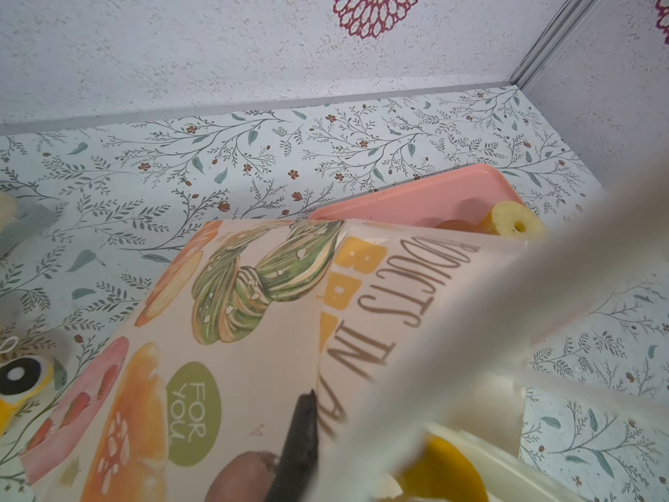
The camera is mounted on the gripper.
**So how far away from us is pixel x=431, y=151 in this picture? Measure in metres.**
Approx. 0.530 m.

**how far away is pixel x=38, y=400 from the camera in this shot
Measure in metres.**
Approx. 0.253 m.

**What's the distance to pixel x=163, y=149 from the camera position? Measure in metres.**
Approx. 0.404 m.

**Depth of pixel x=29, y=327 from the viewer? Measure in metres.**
Approx. 0.275 m.

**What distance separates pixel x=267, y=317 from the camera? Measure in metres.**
Approx. 0.122 m.

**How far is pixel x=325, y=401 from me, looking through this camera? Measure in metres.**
Approx. 0.087 m.

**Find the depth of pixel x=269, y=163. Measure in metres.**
Approx. 0.436 m.

